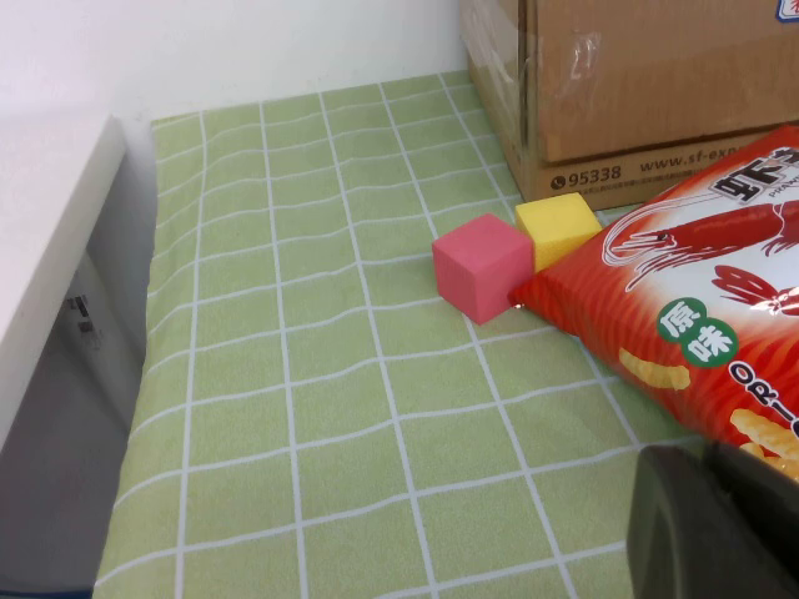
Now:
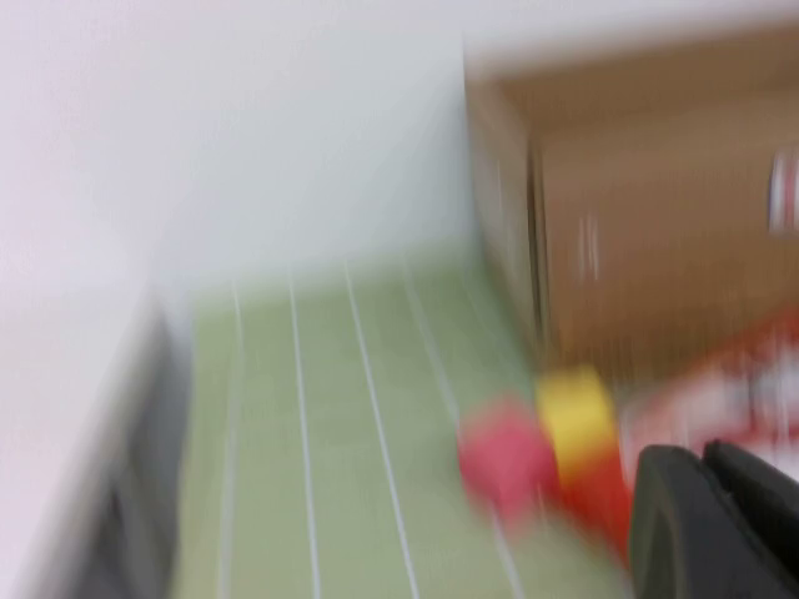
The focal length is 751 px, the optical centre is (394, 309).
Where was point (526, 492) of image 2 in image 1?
[502, 303]
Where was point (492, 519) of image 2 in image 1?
[467, 331]
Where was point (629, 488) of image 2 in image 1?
[610, 295]
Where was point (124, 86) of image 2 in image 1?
out of view
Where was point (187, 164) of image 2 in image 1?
out of view
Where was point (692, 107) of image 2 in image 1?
out of view
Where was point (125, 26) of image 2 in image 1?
out of view
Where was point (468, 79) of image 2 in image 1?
out of view
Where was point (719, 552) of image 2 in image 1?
on the gripper
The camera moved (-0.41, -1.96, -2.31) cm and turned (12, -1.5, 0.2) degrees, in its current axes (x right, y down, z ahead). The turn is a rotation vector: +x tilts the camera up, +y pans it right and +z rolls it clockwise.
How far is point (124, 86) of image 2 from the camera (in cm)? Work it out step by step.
Match in image 1: out of view, so can't triangulate
Estimated depth ≈ 58.4 cm
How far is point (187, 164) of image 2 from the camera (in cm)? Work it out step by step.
Match in image 1: out of view, so can't triangulate
Estimated depth ≈ 62.0 cm
